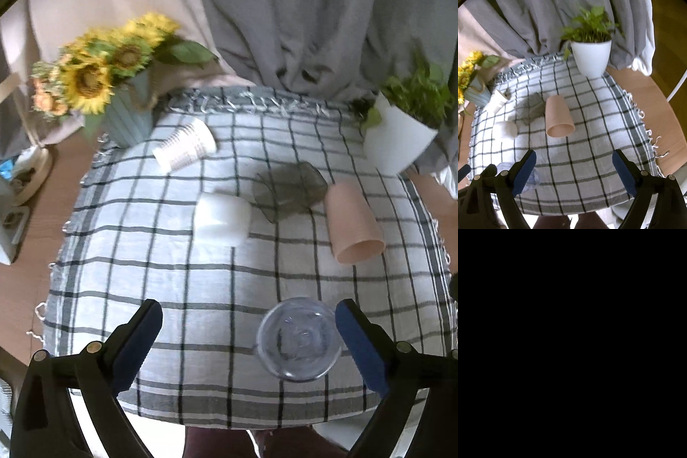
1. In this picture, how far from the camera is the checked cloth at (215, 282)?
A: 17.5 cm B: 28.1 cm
B: 28.1 cm
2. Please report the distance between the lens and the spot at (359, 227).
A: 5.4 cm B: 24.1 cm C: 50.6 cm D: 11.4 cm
B: 24.1 cm
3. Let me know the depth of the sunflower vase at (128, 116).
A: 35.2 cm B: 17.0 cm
A: 35.2 cm
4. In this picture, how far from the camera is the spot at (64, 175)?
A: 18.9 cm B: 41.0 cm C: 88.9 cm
B: 41.0 cm
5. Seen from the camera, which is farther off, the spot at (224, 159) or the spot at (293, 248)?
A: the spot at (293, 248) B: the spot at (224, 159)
B: the spot at (224, 159)
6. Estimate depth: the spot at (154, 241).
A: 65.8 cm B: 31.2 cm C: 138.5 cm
B: 31.2 cm
